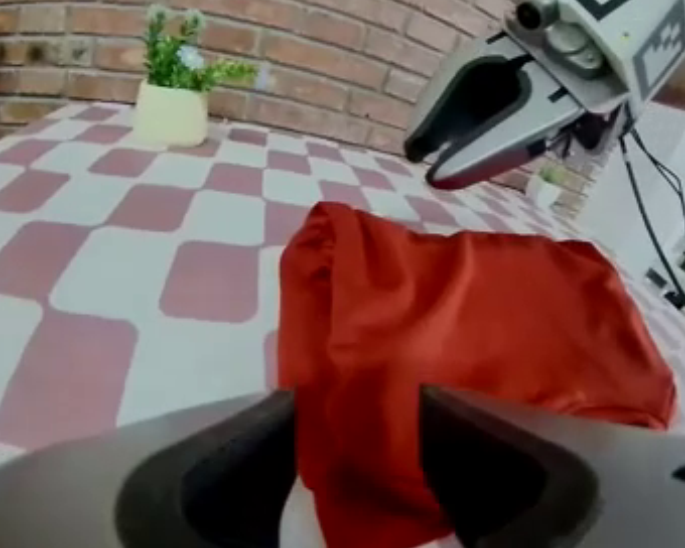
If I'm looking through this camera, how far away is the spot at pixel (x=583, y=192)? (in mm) 838
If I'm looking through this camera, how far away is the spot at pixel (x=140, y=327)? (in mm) 161
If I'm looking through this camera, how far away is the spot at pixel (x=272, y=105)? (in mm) 518
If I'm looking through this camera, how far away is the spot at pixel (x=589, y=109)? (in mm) 122
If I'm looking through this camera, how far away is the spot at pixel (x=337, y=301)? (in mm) 176
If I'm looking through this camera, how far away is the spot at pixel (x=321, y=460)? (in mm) 129
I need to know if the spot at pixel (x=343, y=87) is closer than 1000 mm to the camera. yes
